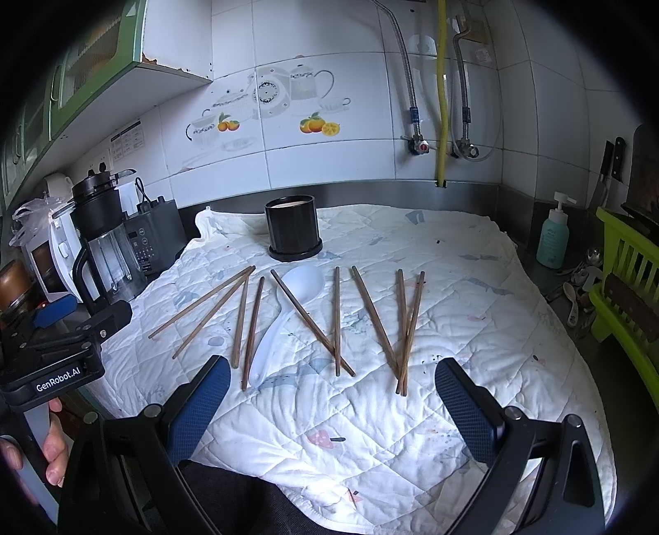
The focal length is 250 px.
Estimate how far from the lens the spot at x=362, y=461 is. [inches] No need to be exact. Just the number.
8

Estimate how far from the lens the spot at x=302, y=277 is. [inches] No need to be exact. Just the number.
16

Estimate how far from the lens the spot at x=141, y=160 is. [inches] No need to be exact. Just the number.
23

